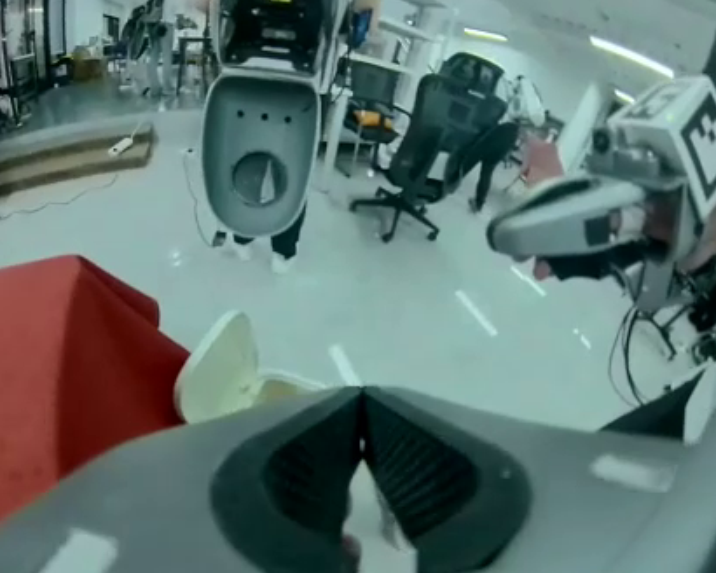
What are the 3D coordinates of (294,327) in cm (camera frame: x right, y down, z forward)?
(-27.2, 17.8, 111.1)

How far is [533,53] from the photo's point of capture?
3.86 meters

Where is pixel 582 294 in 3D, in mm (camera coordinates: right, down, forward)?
(1945, 113, 1899)

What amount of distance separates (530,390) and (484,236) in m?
1.37

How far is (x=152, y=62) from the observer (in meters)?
1.97

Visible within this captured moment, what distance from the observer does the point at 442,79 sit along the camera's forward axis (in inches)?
37.60

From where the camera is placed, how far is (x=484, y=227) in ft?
7.33

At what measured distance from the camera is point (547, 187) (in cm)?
18.3

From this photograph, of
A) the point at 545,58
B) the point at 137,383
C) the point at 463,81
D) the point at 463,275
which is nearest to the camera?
the point at 137,383

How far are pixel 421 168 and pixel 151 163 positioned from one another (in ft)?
7.00

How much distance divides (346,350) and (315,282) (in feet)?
1.30

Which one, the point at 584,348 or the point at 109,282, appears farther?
the point at 584,348

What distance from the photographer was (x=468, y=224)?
2.20 metres

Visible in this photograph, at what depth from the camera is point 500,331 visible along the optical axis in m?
1.39

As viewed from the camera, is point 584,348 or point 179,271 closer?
point 179,271

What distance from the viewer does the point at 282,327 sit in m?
1.10

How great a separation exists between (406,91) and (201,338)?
11.135 ft

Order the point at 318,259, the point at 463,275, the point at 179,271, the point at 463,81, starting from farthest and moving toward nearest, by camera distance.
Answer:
the point at 463,275, the point at 318,259, the point at 179,271, the point at 463,81

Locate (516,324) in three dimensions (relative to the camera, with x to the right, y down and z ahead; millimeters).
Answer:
(947, 241, 1456)

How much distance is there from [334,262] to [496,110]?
3.877 feet

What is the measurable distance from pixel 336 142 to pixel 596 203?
1.87 metres

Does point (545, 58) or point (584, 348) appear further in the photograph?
point (545, 58)

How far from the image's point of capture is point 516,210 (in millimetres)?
174
